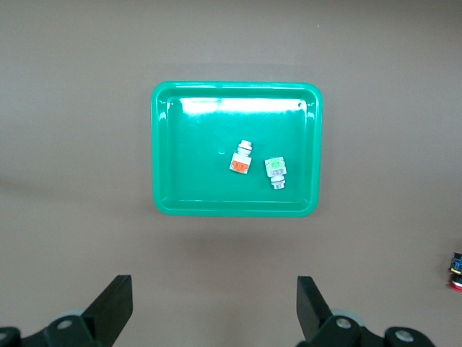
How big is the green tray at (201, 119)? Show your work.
Physical size ~ 32.9 cm
Opposite edges: (152, 149), (320, 149)
Apparent size = 320 - 152 = 168 px
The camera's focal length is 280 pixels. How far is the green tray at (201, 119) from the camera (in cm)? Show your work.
Depth = focal length * physical size / apparent size = 280 * 32.9 / 168 = 54.8 cm
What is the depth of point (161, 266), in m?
0.607
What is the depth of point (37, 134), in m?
0.572
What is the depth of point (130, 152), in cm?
57.6
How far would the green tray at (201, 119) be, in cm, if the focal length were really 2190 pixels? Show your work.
Depth = focal length * physical size / apparent size = 2190 * 32.9 / 168 = 428.9 cm
